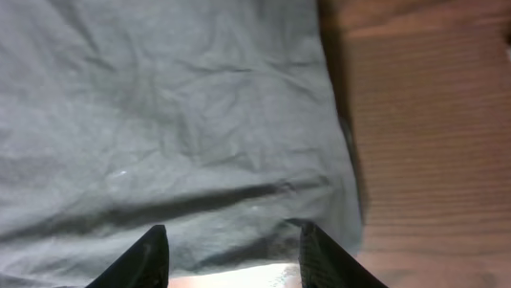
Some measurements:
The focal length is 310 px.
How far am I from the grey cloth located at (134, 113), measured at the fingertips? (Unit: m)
0.179m
